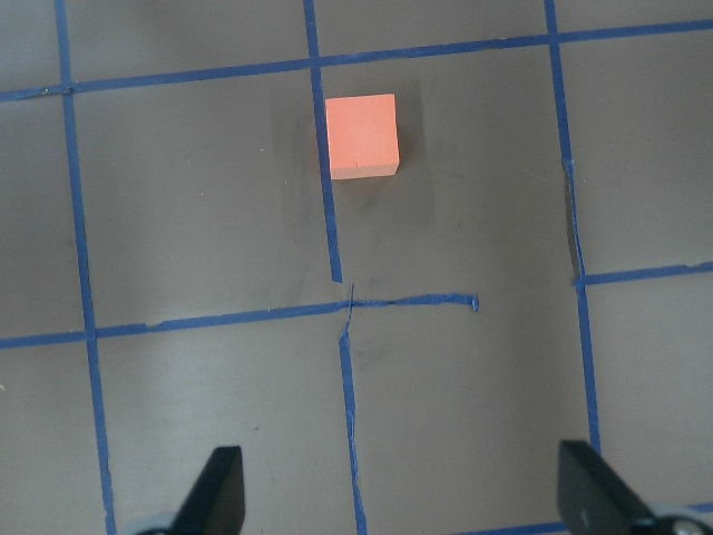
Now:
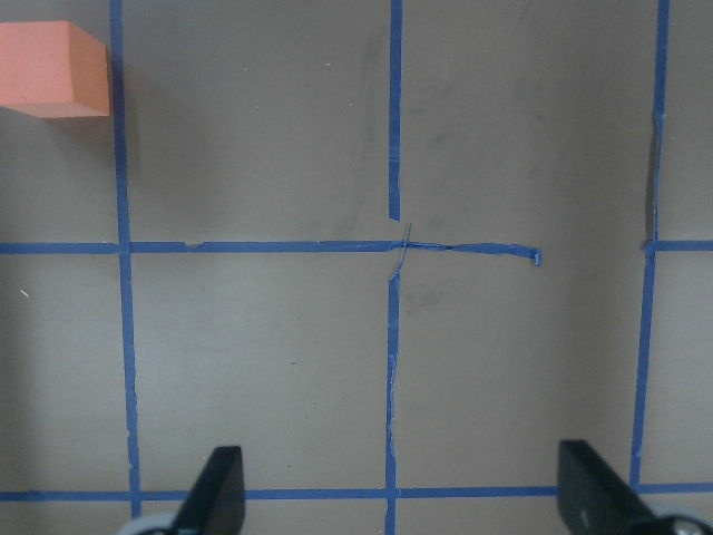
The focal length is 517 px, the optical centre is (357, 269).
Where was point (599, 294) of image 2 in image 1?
[539, 331]
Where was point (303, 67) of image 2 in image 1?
[240, 155]
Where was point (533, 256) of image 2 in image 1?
[470, 302]
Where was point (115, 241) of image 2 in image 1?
[81, 329]
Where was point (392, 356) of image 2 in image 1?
[350, 411]
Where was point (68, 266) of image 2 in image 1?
[39, 357]
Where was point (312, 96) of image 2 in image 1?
[250, 179]
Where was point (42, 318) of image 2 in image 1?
[18, 408]
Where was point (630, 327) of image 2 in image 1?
[572, 359]
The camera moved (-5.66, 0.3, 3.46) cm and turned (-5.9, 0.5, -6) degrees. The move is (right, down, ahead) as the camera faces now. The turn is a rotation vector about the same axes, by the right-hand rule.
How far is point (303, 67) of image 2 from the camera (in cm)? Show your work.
In image 1: (240, 155)
Lens distortion: small
With the camera's turn undone = (240, 155) rotated by (5.9, -0.5, 6) degrees = (247, 85)
Shift in x = 247 - 303 = -56 px
Pixels from centre = 247 - 357 = -110 px
Depth = (focal length × move right - pixels from centre × move ahead) / shift = (517 × (-5.66) - (-110) × 3.46) / (-56) = (-2926.22 - (-380.6)) / (-56) = -2545.62 / (-56) = 45.5 cm
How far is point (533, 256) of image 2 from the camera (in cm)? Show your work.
In image 1: (470, 302)
Lens distortion: small
With the camera's turn undone = (470, 302) rotated by (5.9, -0.5, 6) degrees = (464, 260)
Shift in x = 464 - 533 = -69 px
Pixels from centre = 464 - 357 = 107 px
Depth = (focal length × move right - pixels from centre × move ahead) / shift = (517 × (-5.66) - 107 × 3.46) / (-69) = (-2926.22 - 370.22) / (-69) = -3296.44 / (-69) = 47.8 cm
